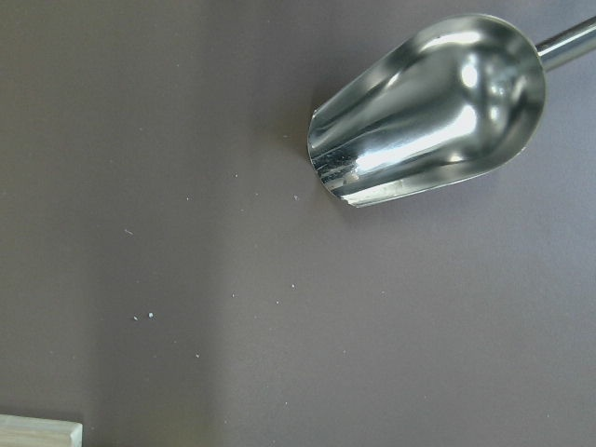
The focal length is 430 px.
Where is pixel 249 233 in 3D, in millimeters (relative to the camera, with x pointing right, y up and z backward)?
(-35, -8, -303)

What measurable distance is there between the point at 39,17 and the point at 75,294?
18.9cm

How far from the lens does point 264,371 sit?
31.2 centimetres

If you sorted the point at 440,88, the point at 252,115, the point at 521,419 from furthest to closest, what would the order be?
the point at 521,419 > the point at 252,115 > the point at 440,88

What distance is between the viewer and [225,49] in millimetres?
293

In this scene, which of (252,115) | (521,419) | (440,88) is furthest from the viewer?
(521,419)

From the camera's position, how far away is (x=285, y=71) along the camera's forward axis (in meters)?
0.295

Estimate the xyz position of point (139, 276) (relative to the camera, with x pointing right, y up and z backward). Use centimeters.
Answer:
(-11.2, -3.8, -30.3)

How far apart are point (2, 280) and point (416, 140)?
298 mm

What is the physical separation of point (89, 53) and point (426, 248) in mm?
268

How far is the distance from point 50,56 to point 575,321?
1.365ft

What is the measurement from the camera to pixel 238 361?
12.24 inches

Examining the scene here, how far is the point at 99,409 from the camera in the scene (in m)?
0.309

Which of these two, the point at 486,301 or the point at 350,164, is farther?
the point at 486,301

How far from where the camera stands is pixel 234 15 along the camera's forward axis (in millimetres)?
291

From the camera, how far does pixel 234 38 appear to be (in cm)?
29.2

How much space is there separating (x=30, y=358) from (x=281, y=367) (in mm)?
178

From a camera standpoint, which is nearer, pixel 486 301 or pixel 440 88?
pixel 440 88

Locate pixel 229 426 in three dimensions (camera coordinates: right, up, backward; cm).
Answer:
(-5.1, -15.0, -31.5)

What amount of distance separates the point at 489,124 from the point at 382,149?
6.9 cm

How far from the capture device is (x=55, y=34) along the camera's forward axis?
0.942 feet

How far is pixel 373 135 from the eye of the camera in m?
0.279

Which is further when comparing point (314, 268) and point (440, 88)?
point (314, 268)
